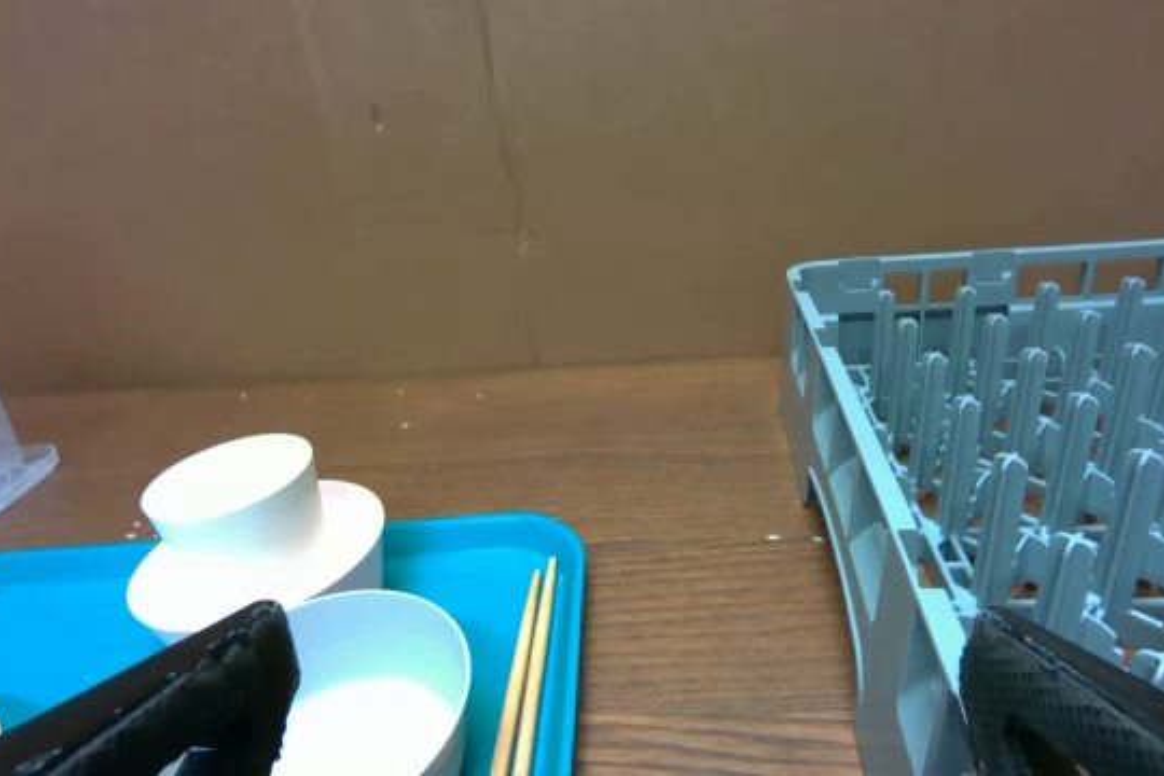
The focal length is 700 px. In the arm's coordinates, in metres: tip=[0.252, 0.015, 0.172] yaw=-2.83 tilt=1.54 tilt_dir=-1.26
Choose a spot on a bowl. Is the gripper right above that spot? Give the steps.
Bowl: at (376, 721)
Going straight down, the gripper lands: below the picture
Error right in the picture ≈ -0.126 m
Error up in the picture ≈ 0.136 m
Picture right, in the arm's axes = (cos(yaw), sin(yaw)) = (cos(-2.83), sin(-2.83)) = (-0.952, -0.307)
Picture up, in the arm's axes = (-sin(yaw), cos(yaw)) = (0.307, -0.952)
Move = error right × picture right + error up × picture up = -0.126 × (-0.952, -0.307) + 0.136 × (0.307, -0.952) = (0.162, -0.091) m
Target = tip + move = (0.252, 0.015) + (0.162, -0.091) = (0.414, -0.076) m
Distance to move = √(0.162² + (-0.091)²) = 0.186 m
Lined up (within 0.02 m)? 0.186 ≥ 0.02, so no
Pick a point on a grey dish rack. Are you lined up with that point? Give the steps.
Grey dish rack: at (960, 410)
Going straight down, the gripper lands: below the picture
Error right in the picture ≈ 0.148 m
Error up in the picture ≈ 0.219 m
Picture right, in the arm's axes = (cos(yaw), sin(yaw)) = (cos(-2.83), sin(-2.83)) = (-0.952, -0.307)
Picture up, in the arm's axes = (-sin(yaw), cos(yaw)) = (0.307, -0.952)
Move = error right × picture right + error up × picture up = 0.148 × (-0.952, -0.307) + 0.219 × (0.307, -0.952) = (-0.074, -0.254) m
Target = tip + move = (0.252, 0.015) + (-0.074, -0.254) = (0.178, -0.239) m
Distance to move = √((-0.074)² + (-0.254)²) = 0.265 m
Lined up (within 0.02 m)? 0.265 ≥ 0.02, so no
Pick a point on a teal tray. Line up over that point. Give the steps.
Teal tray: at (44, 634)
Going straight down, the gripper lands: below the picture
Error right in the picture ≈ -0.340 m
Error up in the picture ≈ 0.210 m
Picture right, in the arm's axes = (cos(yaw), sin(yaw)) = (cos(-2.83), sin(-2.83)) = (-0.952, -0.307)
Picture up, in the arm's axes = (-sin(yaw), cos(yaw)) = (0.307, -0.952)
Move = error right × picture right + error up × picture up = -0.340 × (-0.952, -0.307) + 0.210 × (0.307, -0.952) = (0.388, -0.096) m
Target = tip + move = (0.252, 0.015) + (0.388, -0.096) = (0.640, -0.081) m
Distance to move = √(0.388² + (-0.096)²) = 0.400 m
Lined up already (within 0.02 m)? 0.400 ≥ 0.02, so no
